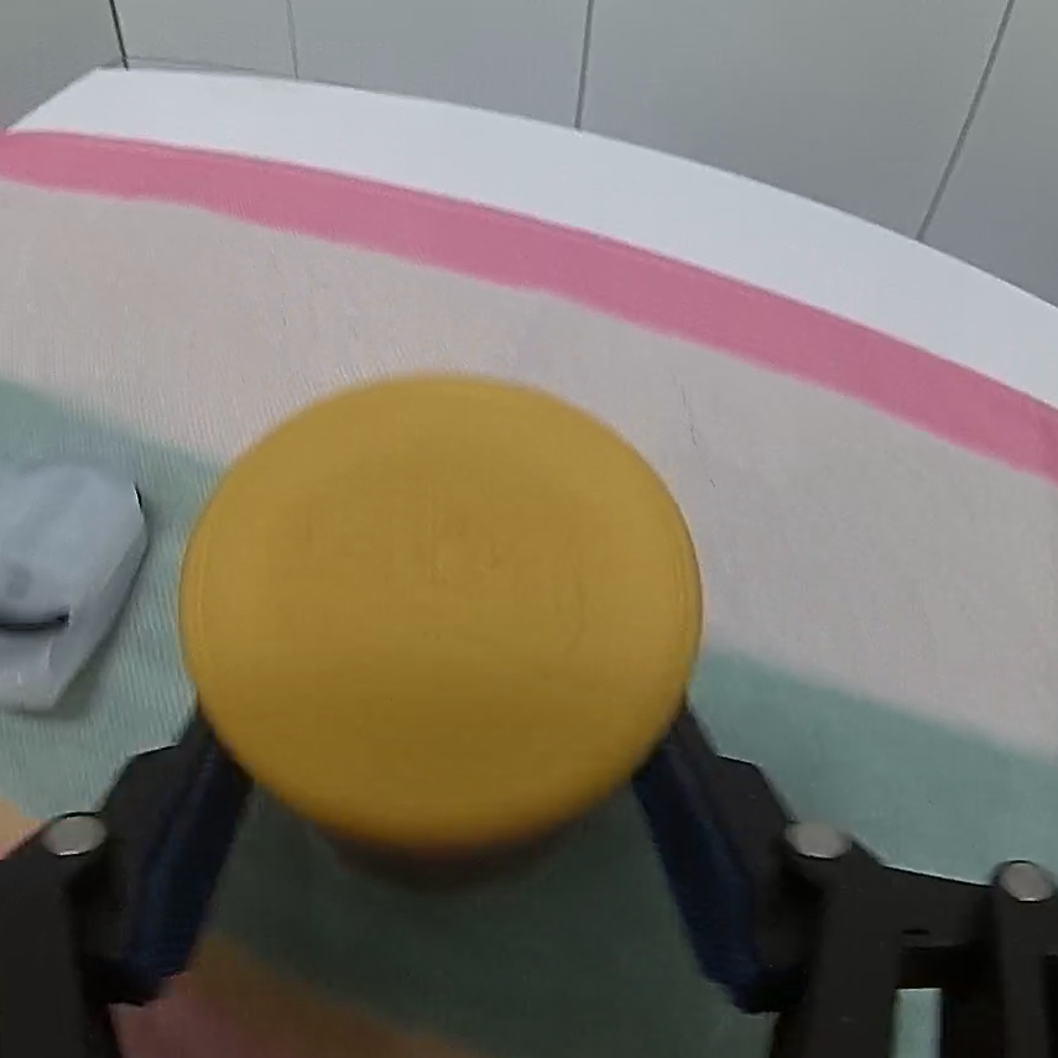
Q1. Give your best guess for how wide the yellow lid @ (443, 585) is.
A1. I'd estimate 5.6 cm.

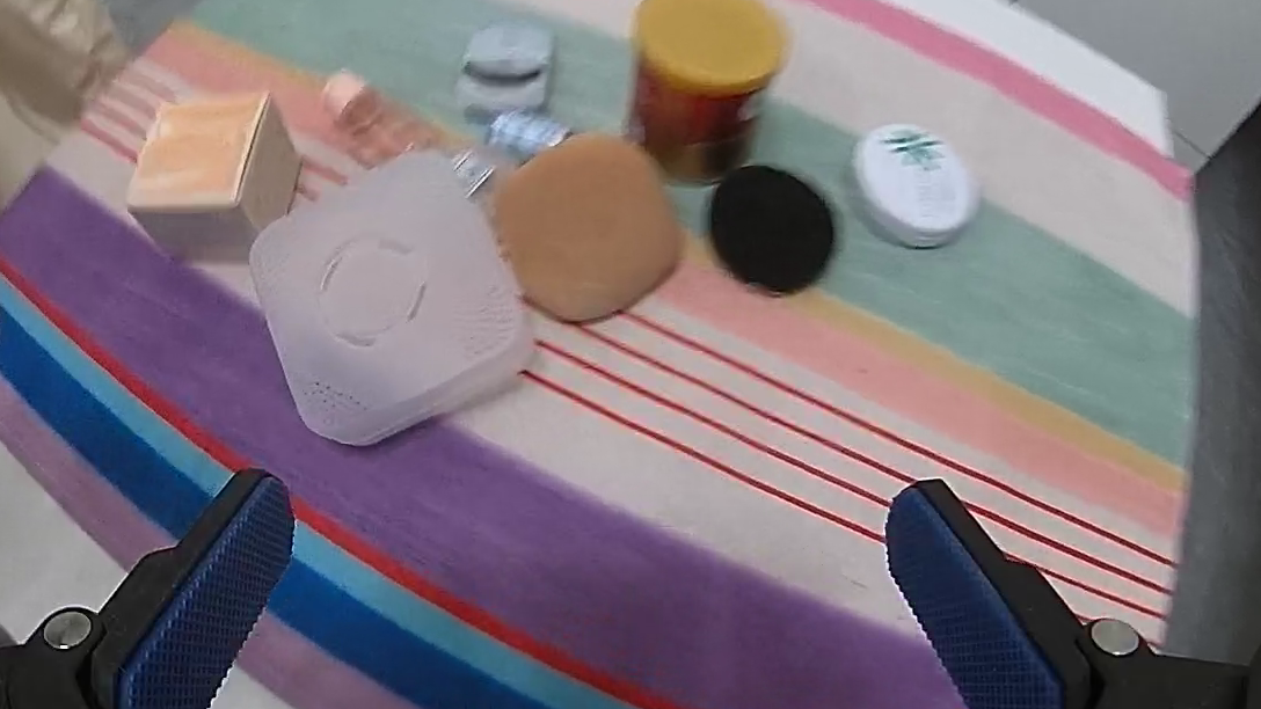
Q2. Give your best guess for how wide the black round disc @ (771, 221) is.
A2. I'd estimate 5.2 cm.

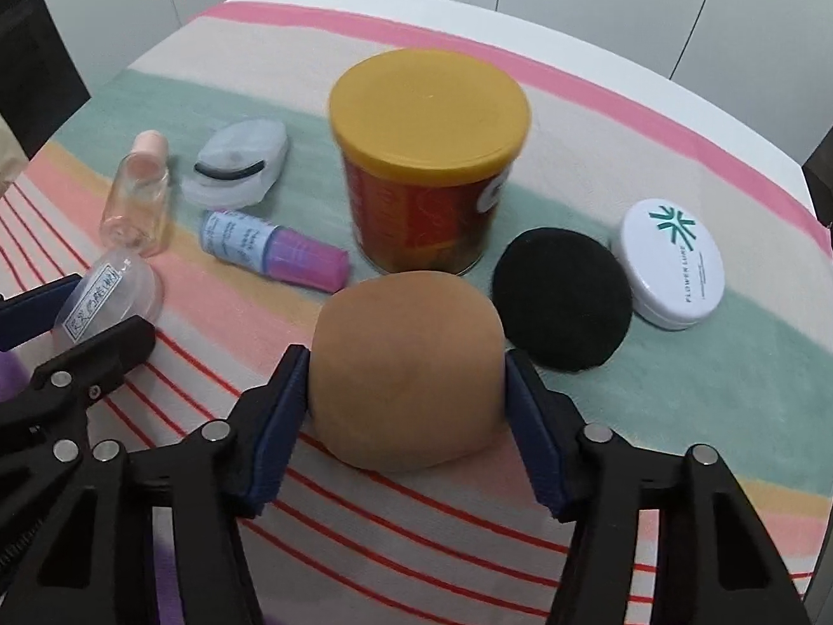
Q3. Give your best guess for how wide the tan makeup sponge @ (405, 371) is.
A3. I'd estimate 5.7 cm.

